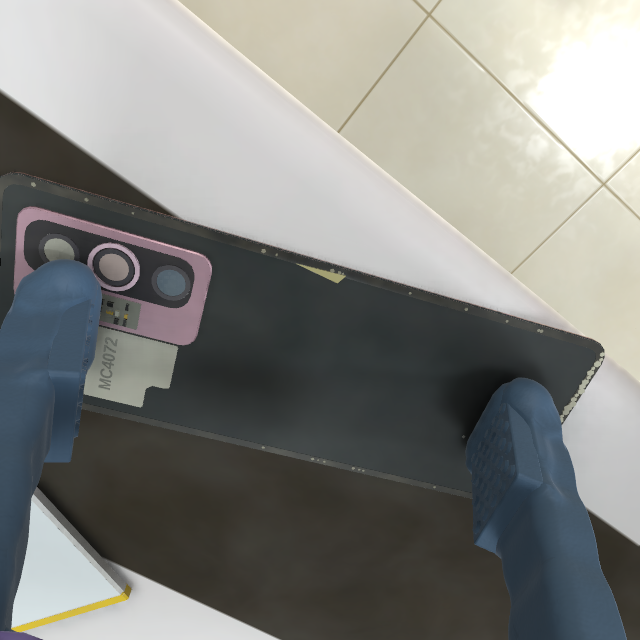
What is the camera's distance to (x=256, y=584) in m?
0.177

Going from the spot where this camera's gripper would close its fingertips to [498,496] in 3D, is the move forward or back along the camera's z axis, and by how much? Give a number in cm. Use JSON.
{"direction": "back", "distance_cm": 2.6}

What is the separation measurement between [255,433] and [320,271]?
53 mm

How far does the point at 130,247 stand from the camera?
0.119 metres

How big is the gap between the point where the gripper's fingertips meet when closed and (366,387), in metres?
0.019

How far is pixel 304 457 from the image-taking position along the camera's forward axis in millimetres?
150

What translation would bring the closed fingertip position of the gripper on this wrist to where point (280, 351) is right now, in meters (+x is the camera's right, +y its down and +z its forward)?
(-0.005, -0.004, -0.001)

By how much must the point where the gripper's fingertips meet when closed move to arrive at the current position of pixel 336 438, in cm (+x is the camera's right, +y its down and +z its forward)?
(1.0, 2.1, 1.2)

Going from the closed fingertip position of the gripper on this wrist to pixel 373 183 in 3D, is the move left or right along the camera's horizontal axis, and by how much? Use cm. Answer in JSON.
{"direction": "right", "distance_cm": 1.8}

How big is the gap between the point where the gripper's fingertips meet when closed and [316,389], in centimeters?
0.9

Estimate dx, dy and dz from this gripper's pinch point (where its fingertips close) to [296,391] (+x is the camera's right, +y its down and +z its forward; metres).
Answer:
(-0.001, 0.007, 0.004)

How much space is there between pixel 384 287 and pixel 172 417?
69mm

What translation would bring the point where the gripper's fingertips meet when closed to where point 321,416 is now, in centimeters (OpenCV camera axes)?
(0.6, 1.5, 0.8)

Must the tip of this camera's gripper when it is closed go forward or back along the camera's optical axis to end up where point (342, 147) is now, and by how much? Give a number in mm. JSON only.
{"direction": "back", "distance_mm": 18}

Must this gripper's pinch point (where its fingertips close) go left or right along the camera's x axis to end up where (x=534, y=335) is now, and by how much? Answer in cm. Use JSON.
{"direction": "right", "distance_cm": 6.1}

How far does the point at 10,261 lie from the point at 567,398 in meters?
0.147

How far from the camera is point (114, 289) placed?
123 mm

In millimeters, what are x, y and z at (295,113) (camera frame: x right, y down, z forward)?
(-5, -45, 113)

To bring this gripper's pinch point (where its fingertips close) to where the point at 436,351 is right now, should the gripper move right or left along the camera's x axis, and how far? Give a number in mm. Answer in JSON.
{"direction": "right", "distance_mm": 36}

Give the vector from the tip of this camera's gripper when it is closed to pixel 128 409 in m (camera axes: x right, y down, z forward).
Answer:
(-0.048, 0.012, 0.006)
